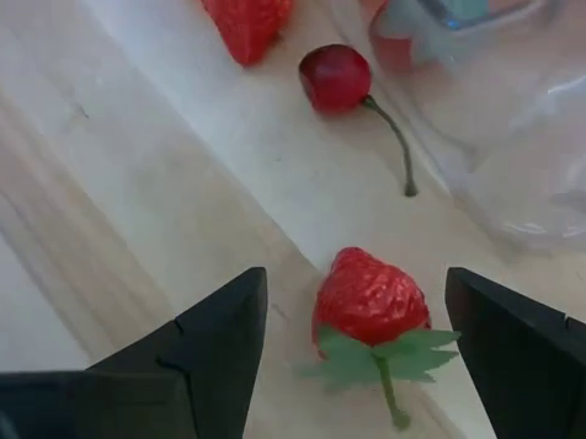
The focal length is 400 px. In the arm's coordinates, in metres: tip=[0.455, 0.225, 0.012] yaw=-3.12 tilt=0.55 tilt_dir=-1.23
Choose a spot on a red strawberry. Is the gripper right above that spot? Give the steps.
Red strawberry: at (368, 299)
Where the gripper would land: (369, 283)
Gap right in the image ≈ 0.001 m
Gap up in the image ≈ -0.004 m
Image right, in the arm's axes = (cos(yaw), sin(yaw)) = (cos(-3.12), sin(-3.12)) = (-1.000, -0.022)
Image up, in the arm's axes = (-sin(yaw), cos(yaw)) = (0.022, -1.000)
Move = gap right * image right + gap up * image up = 0.001 * (-1.000, -0.022) + (-0.004) * (0.022, -1.000) = (-0.001, 0.004) m
Goal = tip + move = (0.455, 0.225) + (-0.001, 0.004) = (0.454, 0.229) m
Length of the move = sqrt((-0.001)^2 + 0.004^2) = 0.004 m
Lined up (within 0.02 m)? 0.004 < 0.02, so yes
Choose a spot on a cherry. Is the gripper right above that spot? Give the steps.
Cherry: at (334, 78)
Where the gripper would land: (369, 283)
Gap right in the image ≈ -0.010 m
Gap up in the image ≈ 0.059 m
Image right, in the arm's axes = (cos(yaw), sin(yaw)) = (cos(-3.12), sin(-3.12)) = (-1.000, -0.022)
Image up, in the arm's axes = (-sin(yaw), cos(yaw)) = (0.022, -1.000)
Move = gap right * image right + gap up * image up = -0.010 * (-1.000, -0.022) + 0.059 * (0.022, -1.000) = (0.011, -0.059) m
Goal = tip + move = (0.455, 0.225) + (0.011, -0.059) = (0.466, 0.166) m
Length of the move = sqrt(0.011^2 + (-0.059)^2) = 0.060 m
Lined up (within 0.02 m)? 0.060 >= 0.02, so no
